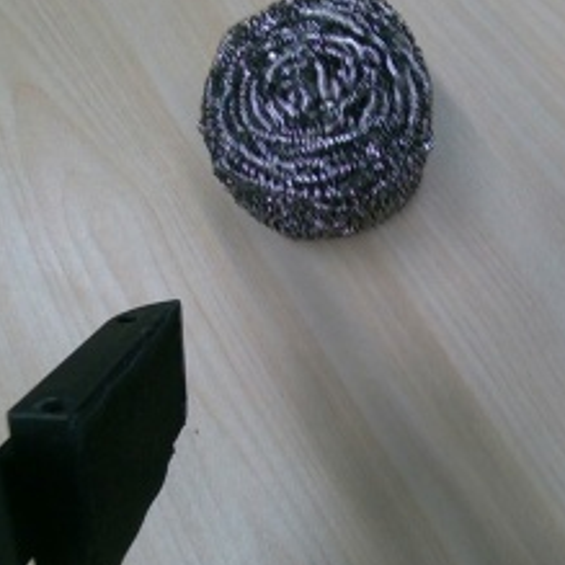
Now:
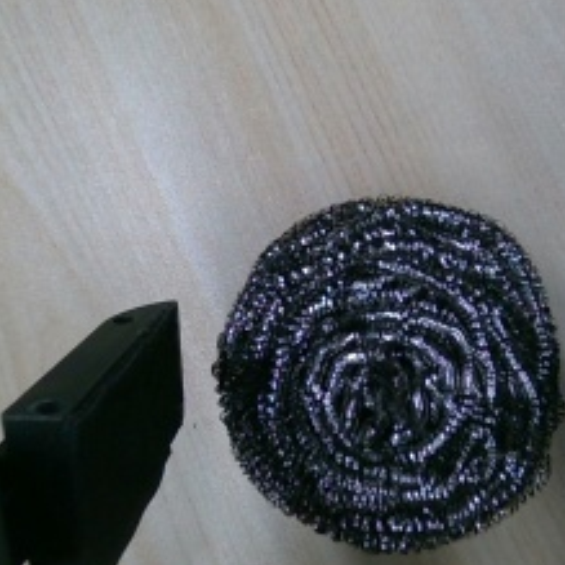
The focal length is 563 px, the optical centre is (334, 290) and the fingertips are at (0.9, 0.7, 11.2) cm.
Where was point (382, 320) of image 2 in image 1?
[306, 41]
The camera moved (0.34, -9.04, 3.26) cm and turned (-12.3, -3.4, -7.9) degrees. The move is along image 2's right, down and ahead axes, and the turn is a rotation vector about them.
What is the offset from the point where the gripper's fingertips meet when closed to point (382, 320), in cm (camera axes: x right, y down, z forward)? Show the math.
In image 1: (306, 41)
Lens distortion: small
Without the rotation = (306, 41) rotated by (12.3, 3.4, 7.9) degrees = (386, -121)
Disparity in y = -121 - 320 = -441 px
Pixels from centre = -121 - 290 = -411 px
Depth = (focal length * move down - pixels from centre * move ahead) / disparity = (563 * (-9.04) - (-411) * 3.26) / (-441) = (-5089.52 - (-1339.86)) / (-441) = -3749.66 / (-441) = 8.5 cm
Right of the camera = (x - centre x) * depth / focal length = (382 - 334) * 8.5 / 563 = 0.7 cm
Down from the camera = (y - centre y) * depth / focal length = (320 - 290) * 8.5 / 563 = 0.5 cm
Offset = (right, down, depth) - fingertips = (0.7, 0.5, 8.5) - (0.9, 0.7, 11.2) = (-0.2, -0.2, -2.7) cm
Between the fingers? maybe
